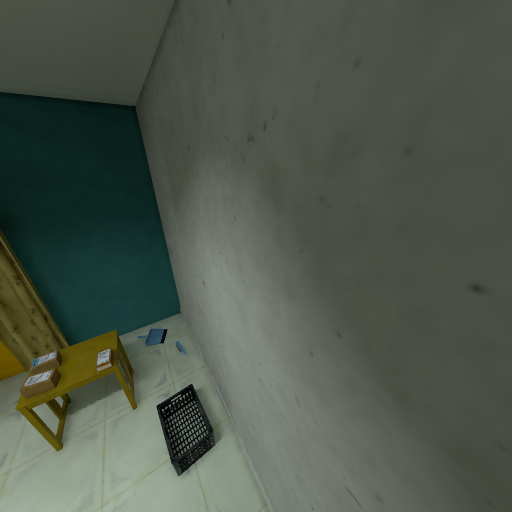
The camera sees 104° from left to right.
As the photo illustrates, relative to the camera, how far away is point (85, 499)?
137.6 centimetres

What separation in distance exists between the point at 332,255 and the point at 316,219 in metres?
0.078

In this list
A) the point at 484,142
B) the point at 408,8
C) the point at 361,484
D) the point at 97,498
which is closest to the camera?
the point at 484,142

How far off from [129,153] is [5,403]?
9.017 feet

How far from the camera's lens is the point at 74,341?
94.35 inches

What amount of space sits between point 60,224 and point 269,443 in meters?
2.546

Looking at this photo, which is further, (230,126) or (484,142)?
(230,126)

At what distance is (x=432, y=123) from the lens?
0.736ft

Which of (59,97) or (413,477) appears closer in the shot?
(413,477)

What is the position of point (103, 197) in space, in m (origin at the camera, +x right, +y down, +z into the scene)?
(-1.585, -0.608, 2.063)

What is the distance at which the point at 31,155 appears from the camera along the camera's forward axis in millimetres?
1701

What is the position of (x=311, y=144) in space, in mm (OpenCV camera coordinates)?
(102, -205, 365)

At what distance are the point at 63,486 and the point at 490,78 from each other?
273.7 cm

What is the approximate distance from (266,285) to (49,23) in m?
1.329

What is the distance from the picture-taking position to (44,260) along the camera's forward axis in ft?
6.519

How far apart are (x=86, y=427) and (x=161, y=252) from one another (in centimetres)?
178.6

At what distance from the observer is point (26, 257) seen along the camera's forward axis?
1909mm

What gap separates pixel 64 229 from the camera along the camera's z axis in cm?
198.6

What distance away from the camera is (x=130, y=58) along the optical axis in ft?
3.464

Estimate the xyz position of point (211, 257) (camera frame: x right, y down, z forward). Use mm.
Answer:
(-238, 8, 1062)

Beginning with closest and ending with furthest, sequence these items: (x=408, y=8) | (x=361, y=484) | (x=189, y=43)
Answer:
(x=408, y=8) → (x=361, y=484) → (x=189, y=43)

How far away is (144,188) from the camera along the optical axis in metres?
2.230

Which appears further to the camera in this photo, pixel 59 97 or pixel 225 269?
pixel 59 97
